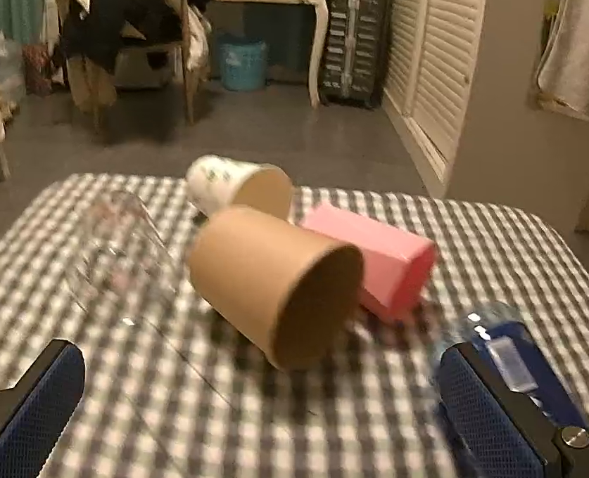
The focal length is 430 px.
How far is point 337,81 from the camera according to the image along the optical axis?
2.296 meters

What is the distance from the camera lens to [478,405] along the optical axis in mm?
89

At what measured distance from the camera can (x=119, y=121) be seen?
1.990 m

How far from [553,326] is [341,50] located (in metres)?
2.155

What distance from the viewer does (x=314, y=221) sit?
0.337 m

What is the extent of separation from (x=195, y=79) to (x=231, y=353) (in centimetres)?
188.9

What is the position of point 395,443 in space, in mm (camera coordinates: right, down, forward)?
(61, 121, 231)

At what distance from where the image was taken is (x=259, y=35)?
2466mm

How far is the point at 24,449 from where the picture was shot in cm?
6.9

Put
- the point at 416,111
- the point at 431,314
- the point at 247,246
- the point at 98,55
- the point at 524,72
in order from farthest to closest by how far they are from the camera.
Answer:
the point at 416,111 → the point at 98,55 → the point at 524,72 → the point at 431,314 → the point at 247,246

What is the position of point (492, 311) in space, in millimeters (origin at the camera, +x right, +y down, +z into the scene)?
(124, 45, 248)

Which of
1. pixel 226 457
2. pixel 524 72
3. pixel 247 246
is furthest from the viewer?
pixel 524 72

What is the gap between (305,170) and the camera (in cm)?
169.1

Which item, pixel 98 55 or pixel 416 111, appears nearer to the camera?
pixel 98 55

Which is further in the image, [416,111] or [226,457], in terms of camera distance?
[416,111]

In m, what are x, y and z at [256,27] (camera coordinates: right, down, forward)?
(-0.218, -1.299, 2.439)

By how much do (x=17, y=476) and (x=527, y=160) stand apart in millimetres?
1535

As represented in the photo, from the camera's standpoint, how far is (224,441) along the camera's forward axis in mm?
224

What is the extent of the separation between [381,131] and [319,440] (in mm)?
2044

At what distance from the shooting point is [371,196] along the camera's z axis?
1.540ft

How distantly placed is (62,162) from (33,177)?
16.6cm

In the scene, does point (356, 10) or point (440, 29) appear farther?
point (356, 10)

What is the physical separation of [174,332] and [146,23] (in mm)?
1449
